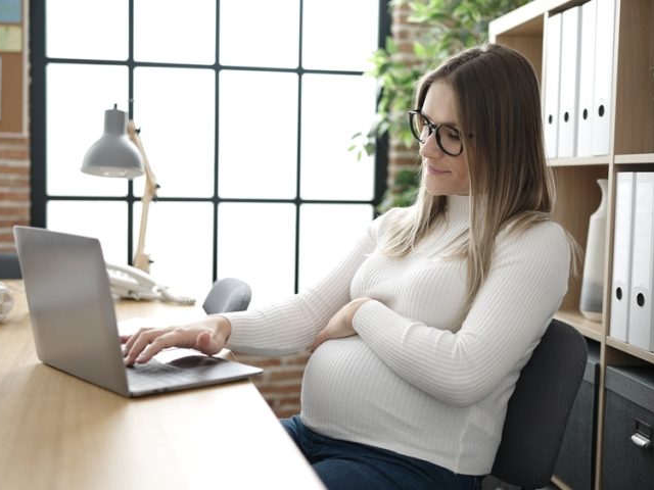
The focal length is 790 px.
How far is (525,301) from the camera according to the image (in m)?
1.39

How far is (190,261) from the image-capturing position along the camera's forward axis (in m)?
3.72

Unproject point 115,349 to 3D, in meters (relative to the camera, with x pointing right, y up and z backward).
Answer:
(-0.32, -0.16, -1.19)

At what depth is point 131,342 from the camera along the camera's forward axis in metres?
1.41

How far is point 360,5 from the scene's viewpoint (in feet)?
12.4

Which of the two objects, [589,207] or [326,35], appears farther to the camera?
[326,35]

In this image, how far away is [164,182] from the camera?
12.0 ft

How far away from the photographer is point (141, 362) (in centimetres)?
140

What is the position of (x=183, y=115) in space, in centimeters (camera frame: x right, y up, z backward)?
(-67, 60, -364)

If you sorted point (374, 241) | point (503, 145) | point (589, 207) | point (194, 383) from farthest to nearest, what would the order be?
point (589, 207), point (374, 241), point (503, 145), point (194, 383)

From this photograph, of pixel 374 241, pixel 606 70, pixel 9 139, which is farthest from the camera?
pixel 9 139

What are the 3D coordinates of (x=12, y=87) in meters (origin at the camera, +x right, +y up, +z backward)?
(-1.33, 0.67, -3.30)

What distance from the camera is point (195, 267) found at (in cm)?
373

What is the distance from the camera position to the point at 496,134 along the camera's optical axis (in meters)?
1.54

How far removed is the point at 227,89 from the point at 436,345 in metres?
2.56

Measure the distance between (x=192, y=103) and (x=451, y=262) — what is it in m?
2.38

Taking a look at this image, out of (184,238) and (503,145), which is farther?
(184,238)

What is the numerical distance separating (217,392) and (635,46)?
5.19 ft

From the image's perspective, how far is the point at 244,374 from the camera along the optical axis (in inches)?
52.4

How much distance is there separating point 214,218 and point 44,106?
91 cm

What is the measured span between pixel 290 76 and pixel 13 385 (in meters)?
2.65

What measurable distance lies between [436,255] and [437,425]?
1.15 ft

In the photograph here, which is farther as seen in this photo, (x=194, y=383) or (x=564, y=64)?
(x=564, y=64)
